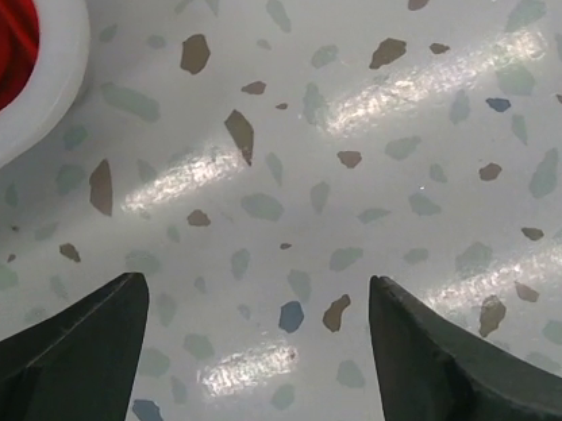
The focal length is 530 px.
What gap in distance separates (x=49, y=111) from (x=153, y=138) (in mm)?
105

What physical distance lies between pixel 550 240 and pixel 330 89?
0.415 ft

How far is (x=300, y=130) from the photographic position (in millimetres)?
251

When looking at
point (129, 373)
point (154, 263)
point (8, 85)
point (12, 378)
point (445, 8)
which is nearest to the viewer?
point (12, 378)

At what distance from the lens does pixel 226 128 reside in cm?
25.4

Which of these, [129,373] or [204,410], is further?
[204,410]

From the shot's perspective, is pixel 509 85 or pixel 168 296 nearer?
pixel 509 85

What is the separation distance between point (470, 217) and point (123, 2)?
196 mm

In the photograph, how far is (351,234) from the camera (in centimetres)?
25.4

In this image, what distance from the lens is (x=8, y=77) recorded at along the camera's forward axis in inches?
7.43

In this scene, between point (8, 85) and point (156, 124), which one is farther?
point (156, 124)

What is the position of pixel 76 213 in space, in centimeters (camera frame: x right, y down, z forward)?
(-10.2, 0.2, 26.3)

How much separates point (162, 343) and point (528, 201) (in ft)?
0.625

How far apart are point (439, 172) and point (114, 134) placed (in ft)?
0.519

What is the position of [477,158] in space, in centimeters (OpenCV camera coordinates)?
(9.3, -2.5, 24.6)

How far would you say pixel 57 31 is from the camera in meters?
0.150

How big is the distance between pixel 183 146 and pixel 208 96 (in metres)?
0.027

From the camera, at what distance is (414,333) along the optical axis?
101 millimetres

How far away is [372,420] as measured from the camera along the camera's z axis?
26.0cm

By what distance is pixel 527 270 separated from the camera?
0.249m

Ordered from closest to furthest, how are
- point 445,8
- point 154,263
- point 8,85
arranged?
point 8,85 < point 445,8 < point 154,263

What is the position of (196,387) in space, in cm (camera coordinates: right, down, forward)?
(-4.2, 8.9, 26.6)

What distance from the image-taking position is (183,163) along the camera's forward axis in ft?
0.842
